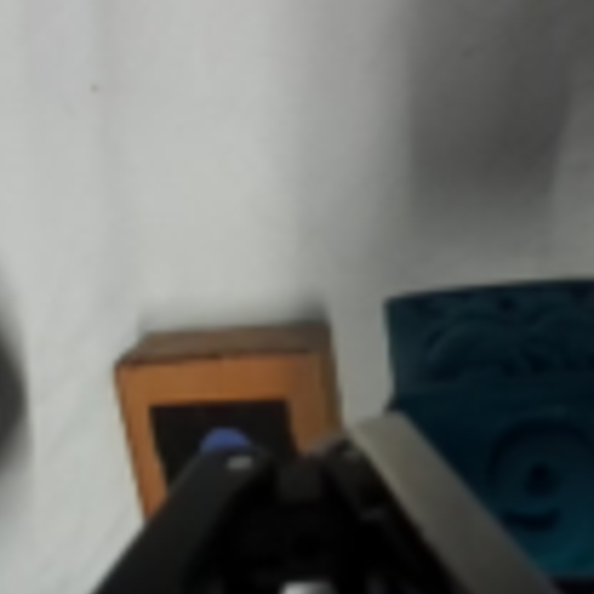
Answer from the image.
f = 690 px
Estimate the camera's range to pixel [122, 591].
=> 8.6 cm
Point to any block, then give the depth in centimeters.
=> [231, 408], 29.6 cm
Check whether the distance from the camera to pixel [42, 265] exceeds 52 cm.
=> No
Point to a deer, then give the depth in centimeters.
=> Not visible
